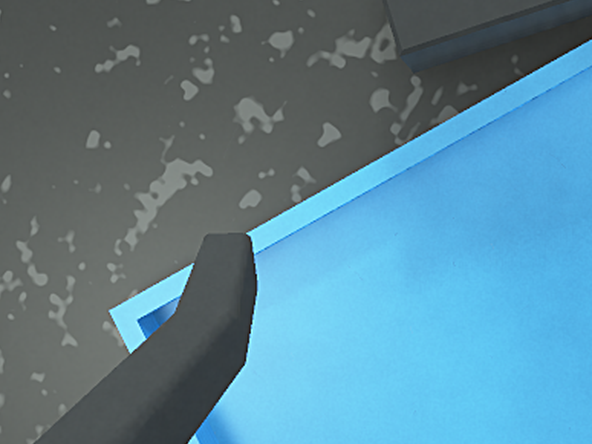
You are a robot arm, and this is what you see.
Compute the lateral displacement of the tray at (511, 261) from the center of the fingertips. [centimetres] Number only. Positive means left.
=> -2.6
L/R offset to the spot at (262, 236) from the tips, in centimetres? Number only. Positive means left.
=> +4.3
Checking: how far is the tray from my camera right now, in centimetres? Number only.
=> 23.0
